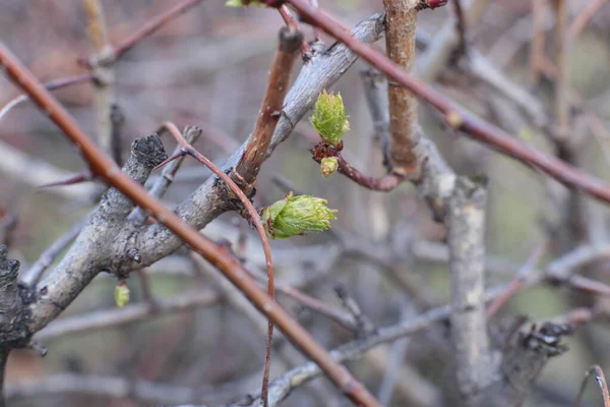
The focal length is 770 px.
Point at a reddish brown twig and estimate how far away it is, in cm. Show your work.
Position in the image: (269, 105)
Opposite edges: (247, 182), (294, 32)
Size in the image = √((294 − 247)² + (182 − 32)²) = 157 px
Physical size ≈ 2.6 cm
Depth = focal length × physical size / size in the image = 770 × 2.6 / 157 = 12.8 cm
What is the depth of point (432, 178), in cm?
17.9
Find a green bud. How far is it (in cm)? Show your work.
Position in the image: (297, 216)
Opposite edges: (263, 222), (337, 211)
Size in the image = √((337 − 263)² + (222 − 211)²) = 75 px
Physical size ≈ 1.3 cm
Depth = focal length × physical size / size in the image = 770 × 1.3 / 75 = 13.3 cm
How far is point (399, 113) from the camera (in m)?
0.16
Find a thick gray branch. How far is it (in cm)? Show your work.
Position in the image: (286, 124)
Opposite edges: (137, 267), (381, 14)
Size in the image = √((381 − 137)² + (267 − 14)²) = 351 px
Physical size ≈ 6.5 cm
Depth = focal length × physical size / size in the image = 770 × 6.5 / 351 = 14.3 cm
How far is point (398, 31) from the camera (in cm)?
14.3
